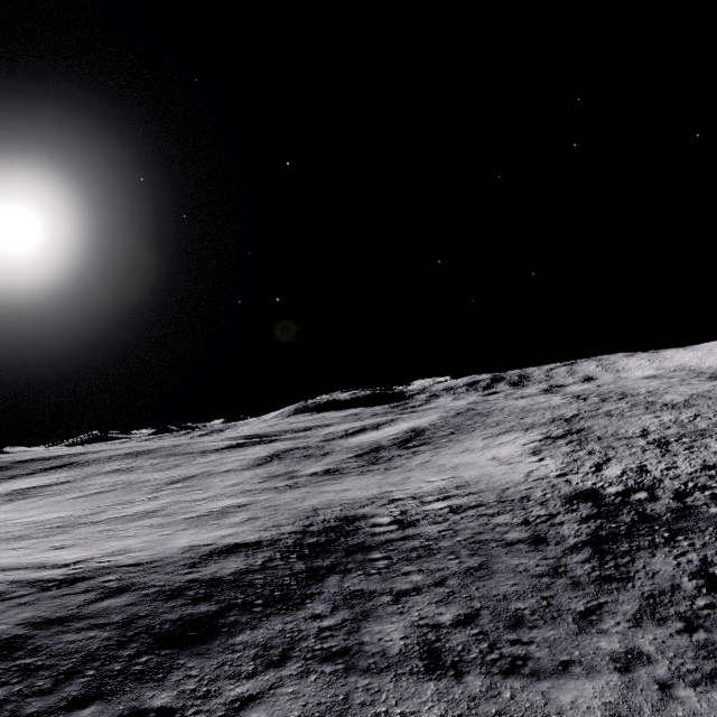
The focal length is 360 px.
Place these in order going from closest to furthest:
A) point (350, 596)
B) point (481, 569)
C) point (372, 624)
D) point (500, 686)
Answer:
point (500, 686) → point (372, 624) → point (350, 596) → point (481, 569)

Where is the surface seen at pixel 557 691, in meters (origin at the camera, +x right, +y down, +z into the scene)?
(4.14, 6.94, 7.46)

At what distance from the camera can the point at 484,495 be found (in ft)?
69.3

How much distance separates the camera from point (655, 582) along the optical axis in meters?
11.2

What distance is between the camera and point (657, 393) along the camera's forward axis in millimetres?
49000

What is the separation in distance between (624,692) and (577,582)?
4.48 m

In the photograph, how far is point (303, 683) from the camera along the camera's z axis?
785cm

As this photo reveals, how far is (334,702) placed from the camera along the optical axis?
288 inches

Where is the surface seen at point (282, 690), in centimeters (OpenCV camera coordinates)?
(-162, 710, 766)

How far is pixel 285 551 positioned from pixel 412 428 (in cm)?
4259

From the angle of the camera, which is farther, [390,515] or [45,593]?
[390,515]

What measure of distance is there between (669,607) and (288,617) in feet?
35.0

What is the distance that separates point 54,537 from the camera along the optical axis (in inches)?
733

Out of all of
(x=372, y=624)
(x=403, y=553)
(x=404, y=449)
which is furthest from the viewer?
(x=404, y=449)

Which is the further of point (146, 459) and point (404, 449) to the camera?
point (146, 459)

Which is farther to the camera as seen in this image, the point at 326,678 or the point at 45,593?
the point at 45,593

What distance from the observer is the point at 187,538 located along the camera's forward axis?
57.3 ft

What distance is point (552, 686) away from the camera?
761 centimetres

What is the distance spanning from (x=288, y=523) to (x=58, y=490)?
37227mm

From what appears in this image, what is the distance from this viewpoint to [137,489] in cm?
3459

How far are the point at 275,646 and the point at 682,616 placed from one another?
1077 centimetres

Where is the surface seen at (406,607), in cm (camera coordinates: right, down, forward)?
(142, 743, 1068)

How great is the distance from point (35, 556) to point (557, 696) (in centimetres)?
1979
